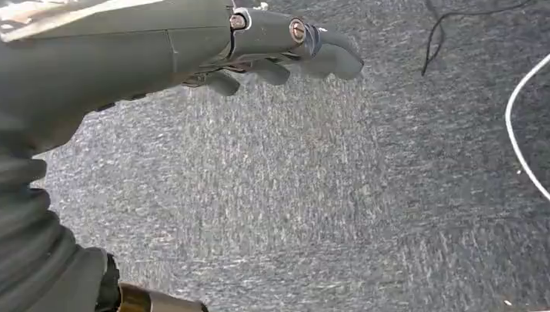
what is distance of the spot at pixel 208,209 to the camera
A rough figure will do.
72 cm

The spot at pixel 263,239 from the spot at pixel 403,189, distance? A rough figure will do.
29 cm

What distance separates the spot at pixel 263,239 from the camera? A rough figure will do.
66 cm

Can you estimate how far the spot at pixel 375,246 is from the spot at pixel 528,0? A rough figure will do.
59 cm

